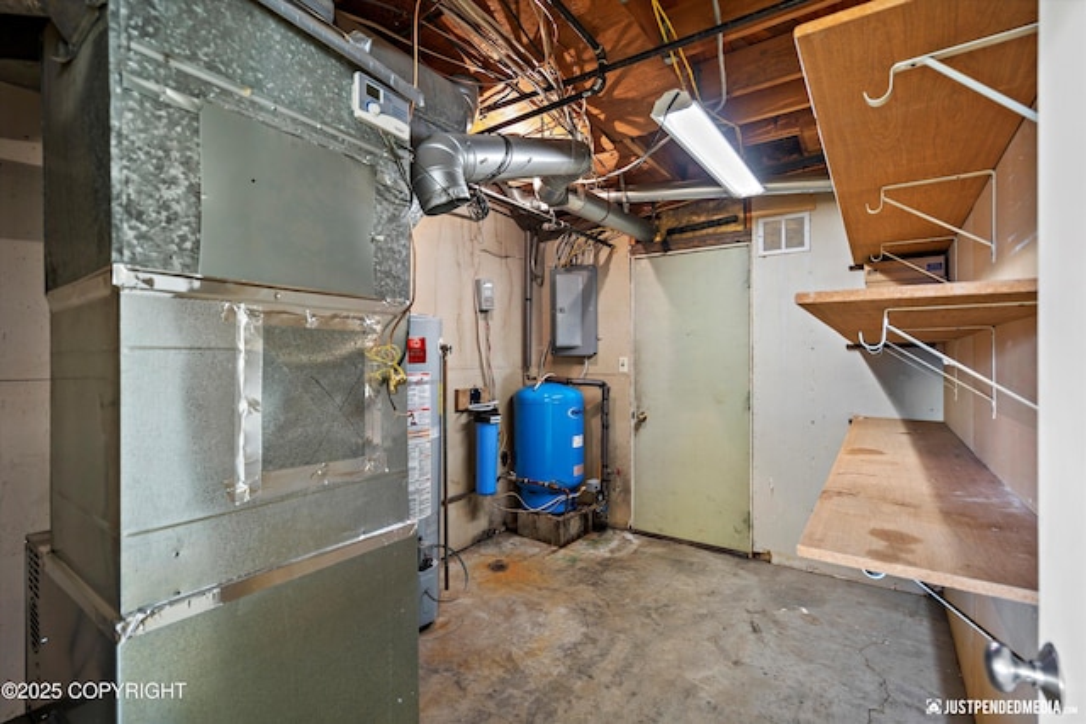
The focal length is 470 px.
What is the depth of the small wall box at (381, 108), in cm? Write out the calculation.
Edges: (354, 73), (409, 141)
Real span ≈ 26.0 cm
Apparent span = √((409 - 354)² + (141 - 73)²) = 87 px
Distance = focal length × real span / apparent span = 470 × 26.0 / 87 = 140.5 cm
